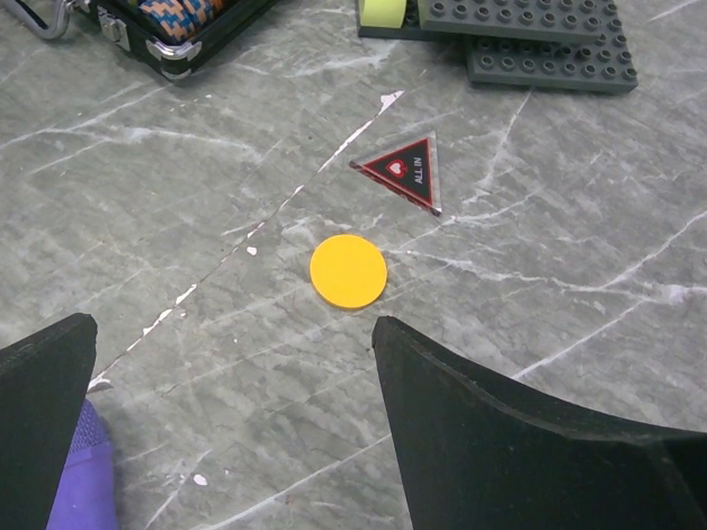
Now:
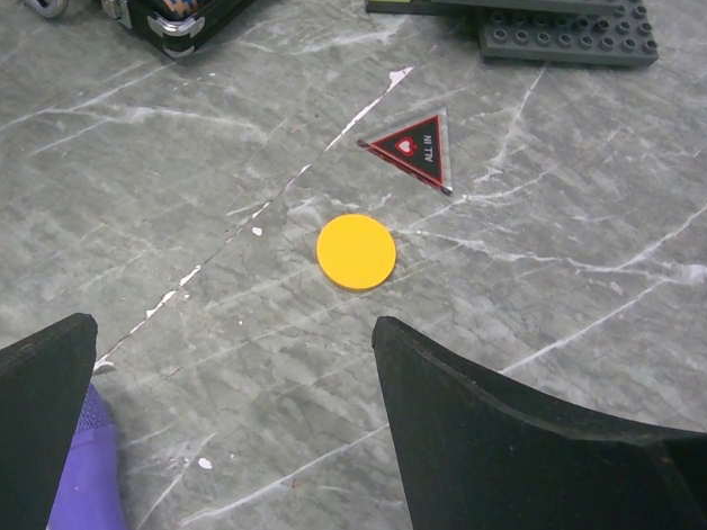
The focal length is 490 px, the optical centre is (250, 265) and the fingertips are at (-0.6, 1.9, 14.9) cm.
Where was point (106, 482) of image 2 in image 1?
[103, 499]
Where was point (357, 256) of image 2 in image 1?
[349, 275]
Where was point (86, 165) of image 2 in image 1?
[84, 185]
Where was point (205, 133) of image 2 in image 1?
[201, 153]
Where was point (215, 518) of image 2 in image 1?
out of view
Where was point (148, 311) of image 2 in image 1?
[144, 329]
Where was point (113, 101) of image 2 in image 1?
[111, 122]
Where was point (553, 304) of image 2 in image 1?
[539, 323]
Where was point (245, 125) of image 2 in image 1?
[241, 146]
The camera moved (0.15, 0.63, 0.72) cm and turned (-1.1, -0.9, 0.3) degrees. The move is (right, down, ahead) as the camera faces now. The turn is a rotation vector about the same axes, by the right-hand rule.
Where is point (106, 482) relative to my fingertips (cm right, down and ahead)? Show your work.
In image 1: (103, 499)
Lens distortion: small
Without the rotation = (103, 499) rotated by (1.1, 0.9, -0.3) degrees = (114, 487)
Parallax in x = 114 - 106 = 8 px, too small to triangulate
Depth ≈ 23.8 cm
Right of the camera = (x - centre x) · depth / focal length = (106 - 250) · 23.8 / 490 = -7.0 cm
Down from the camera = (y - centre y) · depth / focal length = (482 - 265) · 23.8 / 490 = 10.5 cm
From the fingertips = (right, down, depth) - fingertips = (-7.0, 10.5, 23.8) - (-0.6, 1.9, 14.9) = (-6.4, 8.6, 8.9) cm
Would the fingertips close on that exact spot? no
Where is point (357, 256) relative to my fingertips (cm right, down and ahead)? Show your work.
In image 1: (349, 275)
Lens distortion: small
Without the rotation = (349, 275) rotated by (1.1, 0.9, -0.3) degrees = (357, 265)
Parallax in y = 265 - 256 = 9 px, too small to triangulate
Depth ≈ 30.7 cm
Right of the camera = (x - centre x) · depth / focal length = (357 - 250) · 30.7 / 490 = 6.7 cm
Down from the camera = (y - centre y) · depth / focal length = (256 - 265) · 30.7 / 490 = -0.6 cm
From the fingertips = (right, down, depth) - fingertips = (6.7, -0.6, 30.7) - (-0.6, 1.9, 14.9) = (7.3, -2.5, 15.8) cm
Would the fingertips close on that exact spot? no
